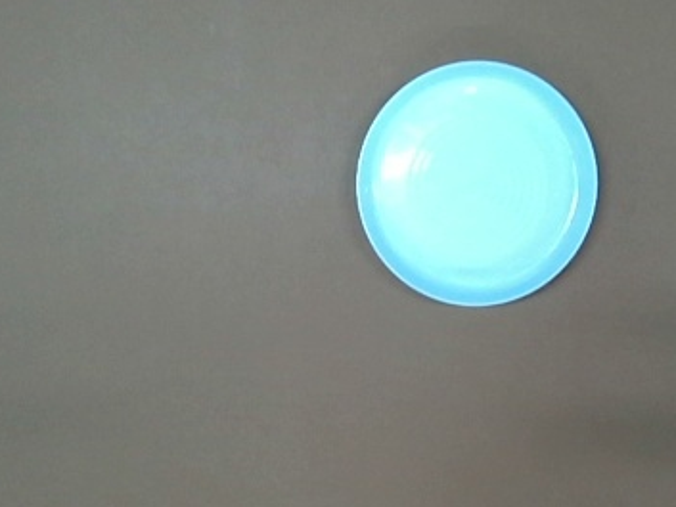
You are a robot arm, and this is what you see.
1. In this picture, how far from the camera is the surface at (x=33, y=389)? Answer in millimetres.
677mm
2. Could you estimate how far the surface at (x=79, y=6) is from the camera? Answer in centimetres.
65.0cm
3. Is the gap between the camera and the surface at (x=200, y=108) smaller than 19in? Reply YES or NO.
NO
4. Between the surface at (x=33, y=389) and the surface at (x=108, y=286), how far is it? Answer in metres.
0.117m
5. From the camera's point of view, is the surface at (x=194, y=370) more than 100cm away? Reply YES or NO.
NO
